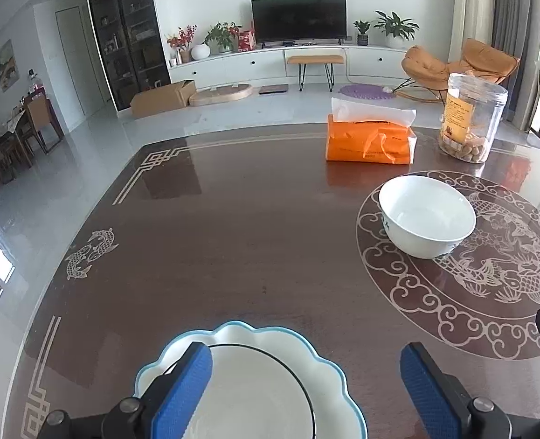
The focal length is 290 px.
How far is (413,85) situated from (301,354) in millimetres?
2394

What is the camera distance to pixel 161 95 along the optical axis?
8.103ft

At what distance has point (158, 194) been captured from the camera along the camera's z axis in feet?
1.54

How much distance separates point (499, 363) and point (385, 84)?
9.306ft

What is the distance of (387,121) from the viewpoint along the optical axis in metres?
0.43

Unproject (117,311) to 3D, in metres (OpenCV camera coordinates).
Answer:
(-0.188, 0.102, 0.300)

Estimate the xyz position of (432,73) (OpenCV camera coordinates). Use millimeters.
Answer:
(1109, -1130, 1652)

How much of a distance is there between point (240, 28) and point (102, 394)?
301.5 centimetres

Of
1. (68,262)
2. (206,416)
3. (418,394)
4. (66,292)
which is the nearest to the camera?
(418,394)

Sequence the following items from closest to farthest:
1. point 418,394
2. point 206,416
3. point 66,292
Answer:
point 418,394 → point 206,416 → point 66,292

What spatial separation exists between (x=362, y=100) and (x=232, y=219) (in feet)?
6.89

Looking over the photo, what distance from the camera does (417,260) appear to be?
0.29 meters

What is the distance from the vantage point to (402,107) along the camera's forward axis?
1865 mm

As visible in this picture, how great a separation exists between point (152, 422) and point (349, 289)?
0.817 ft

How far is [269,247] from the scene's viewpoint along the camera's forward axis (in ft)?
1.12

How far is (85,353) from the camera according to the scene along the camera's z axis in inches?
10.25

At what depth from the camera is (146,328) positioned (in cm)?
27.7

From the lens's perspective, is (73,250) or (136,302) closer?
(136,302)

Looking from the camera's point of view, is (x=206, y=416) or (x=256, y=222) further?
(x=256, y=222)

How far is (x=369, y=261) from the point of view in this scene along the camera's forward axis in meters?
0.30

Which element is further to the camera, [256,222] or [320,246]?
[256,222]

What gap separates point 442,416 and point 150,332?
0.29m

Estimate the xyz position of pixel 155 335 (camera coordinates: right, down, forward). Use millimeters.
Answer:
(-125, 116, 270)
